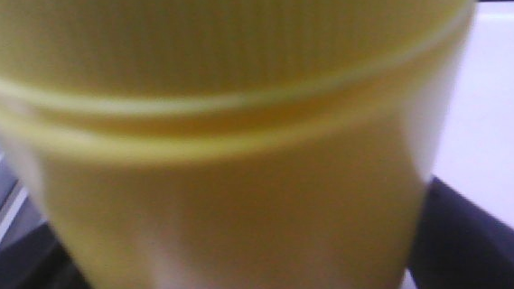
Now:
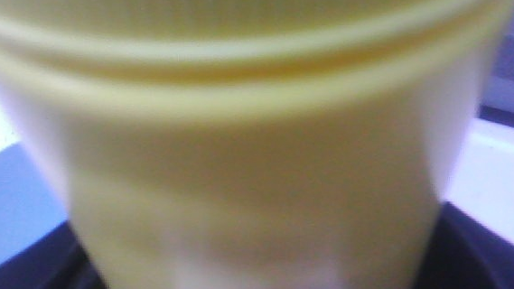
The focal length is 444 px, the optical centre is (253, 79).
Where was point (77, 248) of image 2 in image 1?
on the gripper
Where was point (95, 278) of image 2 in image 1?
on the gripper
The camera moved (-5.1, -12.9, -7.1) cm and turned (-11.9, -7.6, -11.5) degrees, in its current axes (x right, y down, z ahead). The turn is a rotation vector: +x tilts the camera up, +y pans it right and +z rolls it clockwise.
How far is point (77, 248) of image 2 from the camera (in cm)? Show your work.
Same point in image 1: it moves with the camera, so can't triangulate
Depth by eye ≈ 4.5 cm
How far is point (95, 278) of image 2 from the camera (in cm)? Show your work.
Same point in image 1: it moves with the camera, so can't triangulate
Depth by eye ≈ 5.5 cm
